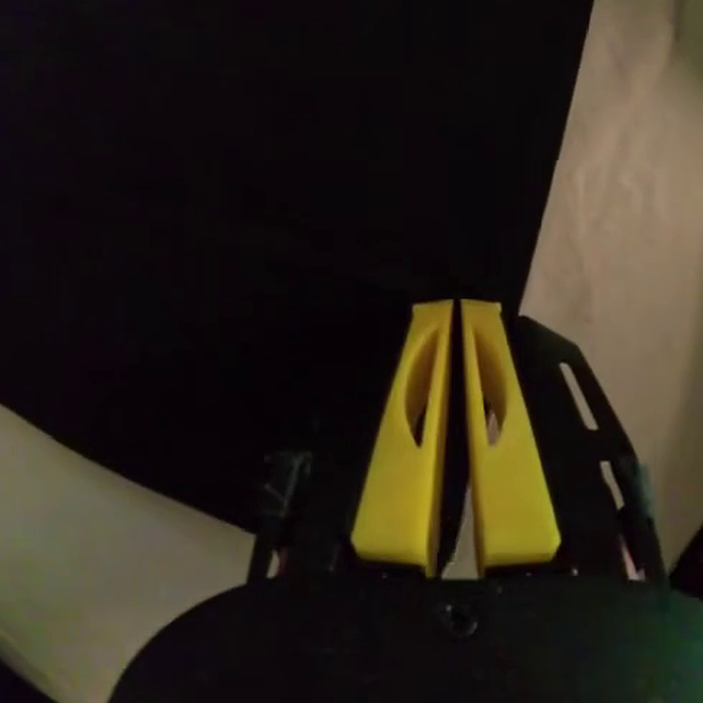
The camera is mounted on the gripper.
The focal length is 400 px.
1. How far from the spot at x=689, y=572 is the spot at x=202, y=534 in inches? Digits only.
11.2
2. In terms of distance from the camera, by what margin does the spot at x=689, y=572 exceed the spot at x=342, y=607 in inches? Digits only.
4.7
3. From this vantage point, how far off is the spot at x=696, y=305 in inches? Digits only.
6.7
